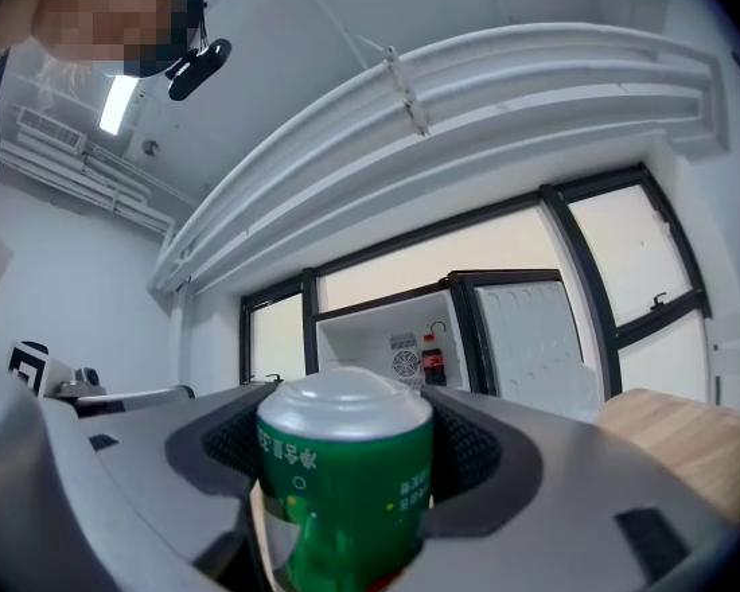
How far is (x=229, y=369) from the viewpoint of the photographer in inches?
60.78

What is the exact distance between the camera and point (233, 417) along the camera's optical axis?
6.4 cm

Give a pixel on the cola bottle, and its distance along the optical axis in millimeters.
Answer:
[429, 359], 556 millimeters

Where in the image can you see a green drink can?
(343, 494)

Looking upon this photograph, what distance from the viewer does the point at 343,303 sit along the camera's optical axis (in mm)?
1389

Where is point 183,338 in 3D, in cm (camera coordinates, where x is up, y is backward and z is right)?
(-48.2, -166.5, -199.7)

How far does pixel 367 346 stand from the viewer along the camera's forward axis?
2.329 ft

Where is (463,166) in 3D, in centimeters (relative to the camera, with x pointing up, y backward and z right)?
(64.0, -86.8, 47.7)

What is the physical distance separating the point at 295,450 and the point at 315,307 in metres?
1.39

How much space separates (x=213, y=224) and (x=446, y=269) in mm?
1621

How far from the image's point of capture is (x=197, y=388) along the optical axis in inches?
60.30

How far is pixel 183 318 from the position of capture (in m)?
1.71

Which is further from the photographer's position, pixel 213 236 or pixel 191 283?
pixel 191 283

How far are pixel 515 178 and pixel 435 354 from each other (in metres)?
0.99

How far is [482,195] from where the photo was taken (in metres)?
0.96

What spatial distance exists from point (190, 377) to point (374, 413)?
2599mm

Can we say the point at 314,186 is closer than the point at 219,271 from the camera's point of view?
Yes

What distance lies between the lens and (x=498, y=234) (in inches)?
40.96

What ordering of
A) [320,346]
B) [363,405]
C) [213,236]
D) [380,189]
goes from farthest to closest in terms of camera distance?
[213,236]
[380,189]
[320,346]
[363,405]
